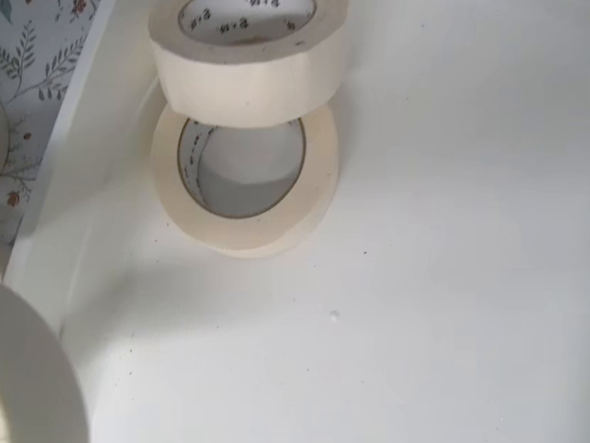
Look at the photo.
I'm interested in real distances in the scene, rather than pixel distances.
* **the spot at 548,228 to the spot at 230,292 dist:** 20.1 centimeters
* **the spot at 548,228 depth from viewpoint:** 30.1 centimeters
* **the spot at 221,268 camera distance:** 32.1 centimeters
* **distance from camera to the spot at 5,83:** 38.0 centimeters
